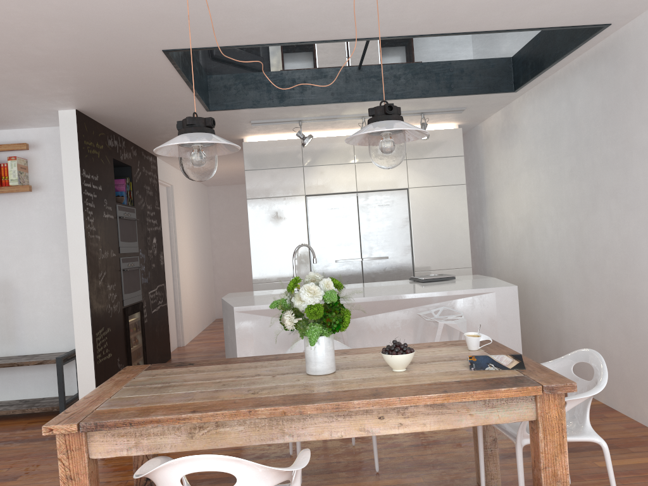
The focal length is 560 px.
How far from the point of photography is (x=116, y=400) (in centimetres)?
223

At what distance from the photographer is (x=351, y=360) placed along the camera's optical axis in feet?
8.74

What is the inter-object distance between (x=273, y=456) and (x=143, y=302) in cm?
304

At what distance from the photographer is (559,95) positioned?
14.4ft

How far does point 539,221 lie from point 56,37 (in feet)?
12.9

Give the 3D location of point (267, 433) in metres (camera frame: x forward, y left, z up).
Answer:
(2.03, 0.20, -0.69)

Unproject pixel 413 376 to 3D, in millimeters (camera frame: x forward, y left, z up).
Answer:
(2280, -364, -541)

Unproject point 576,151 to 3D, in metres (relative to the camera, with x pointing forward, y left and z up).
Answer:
(4.17, -1.88, 0.68)

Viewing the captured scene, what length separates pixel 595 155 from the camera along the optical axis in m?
3.91

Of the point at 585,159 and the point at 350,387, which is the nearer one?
the point at 350,387

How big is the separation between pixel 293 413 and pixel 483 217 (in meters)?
4.94

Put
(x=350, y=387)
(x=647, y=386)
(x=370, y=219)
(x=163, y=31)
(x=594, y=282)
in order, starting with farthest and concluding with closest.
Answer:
1. (x=370, y=219)
2. (x=594, y=282)
3. (x=647, y=386)
4. (x=163, y=31)
5. (x=350, y=387)

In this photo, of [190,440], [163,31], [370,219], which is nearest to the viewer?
[190,440]

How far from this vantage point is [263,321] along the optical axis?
4.19 m

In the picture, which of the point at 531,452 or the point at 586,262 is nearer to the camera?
the point at 531,452

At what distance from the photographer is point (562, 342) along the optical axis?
464 centimetres

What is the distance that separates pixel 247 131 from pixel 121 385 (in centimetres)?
379

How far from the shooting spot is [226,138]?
6.11 meters

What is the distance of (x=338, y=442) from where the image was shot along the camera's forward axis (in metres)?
3.65

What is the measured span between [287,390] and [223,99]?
328cm

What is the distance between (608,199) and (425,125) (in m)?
2.06

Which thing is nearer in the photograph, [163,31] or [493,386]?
[493,386]

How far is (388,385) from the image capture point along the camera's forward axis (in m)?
2.16
